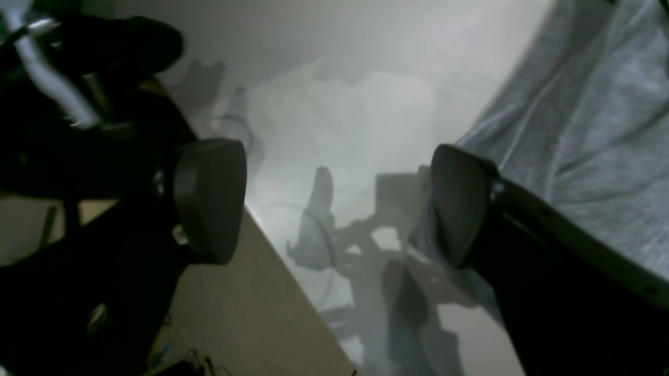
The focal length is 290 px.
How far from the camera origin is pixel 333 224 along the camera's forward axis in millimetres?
255

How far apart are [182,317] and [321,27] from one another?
199.7cm

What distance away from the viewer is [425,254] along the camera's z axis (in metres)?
0.210

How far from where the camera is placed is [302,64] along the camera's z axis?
271mm

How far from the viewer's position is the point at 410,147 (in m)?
0.217

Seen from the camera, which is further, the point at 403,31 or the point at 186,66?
the point at 186,66

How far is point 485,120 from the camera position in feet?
0.622

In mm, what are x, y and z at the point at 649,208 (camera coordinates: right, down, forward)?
(165, 10, 148)

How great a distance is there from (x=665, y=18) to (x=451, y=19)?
0.110 meters

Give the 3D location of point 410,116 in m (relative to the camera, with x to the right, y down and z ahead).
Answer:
(0.056, -0.054, 0.217)

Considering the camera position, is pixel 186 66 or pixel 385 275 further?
pixel 186 66

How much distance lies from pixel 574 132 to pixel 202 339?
1.967 meters

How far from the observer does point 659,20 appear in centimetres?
14.5

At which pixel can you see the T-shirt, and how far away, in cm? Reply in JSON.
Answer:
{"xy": [601, 131], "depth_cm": 15.8}

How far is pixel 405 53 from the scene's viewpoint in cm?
21.8

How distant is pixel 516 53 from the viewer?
18.0 centimetres

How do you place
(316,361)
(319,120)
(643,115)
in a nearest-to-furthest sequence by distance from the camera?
(643,115) < (319,120) < (316,361)

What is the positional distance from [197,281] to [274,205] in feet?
5.429
